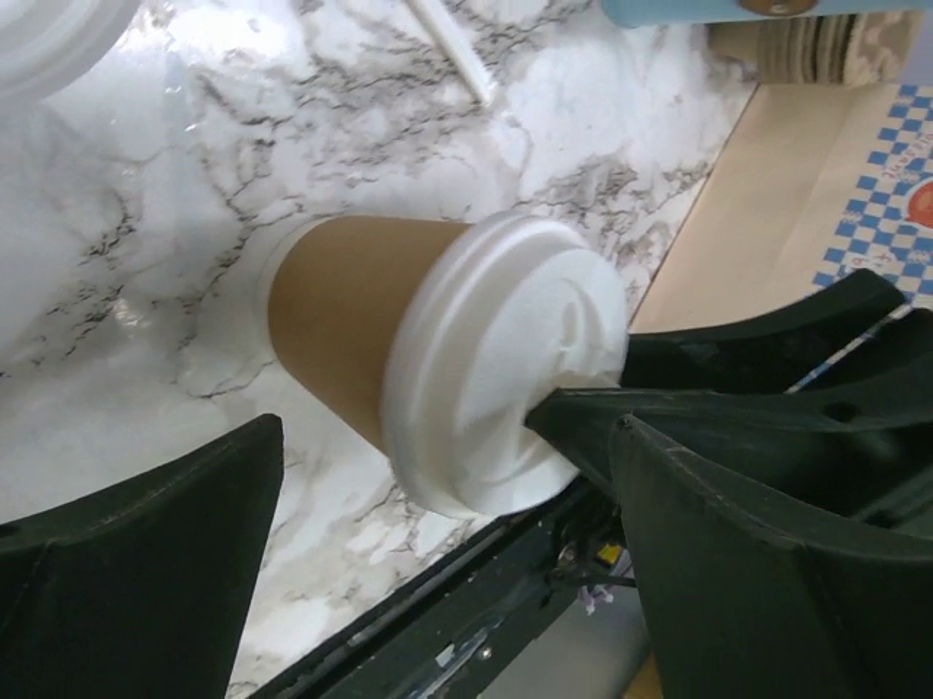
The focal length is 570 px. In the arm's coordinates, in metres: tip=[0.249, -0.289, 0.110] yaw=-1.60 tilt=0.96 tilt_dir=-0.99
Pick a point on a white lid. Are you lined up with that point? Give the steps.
White lid: pixel (516, 316)
Spot straight below the gripper: (445, 428)
Gap right in the image ~ 0.010 m
Gap up in the image ~ 0.031 m
Image right, in the arm's axes = (cos(yaw), sin(yaw)) = (cos(-1.60), sin(-1.60)) = (-0.029, -1.000)
Image up, in the arm's axes = (-sin(yaw), cos(yaw)) = (1.000, -0.029)
Move = gap right * image right + gap up * image up = 0.010 * (-0.029, -1.000) + 0.031 * (1.000, -0.029) = (0.031, -0.011) m
Goal = tip + move = (0.249, -0.289) + (0.031, -0.011) = (0.280, -0.300) m
Distance to move = sqrt(0.031**2 + (-0.011)**2) = 0.033 m
Lined up (within 0.02 m)? 0.033 >= 0.02, so no
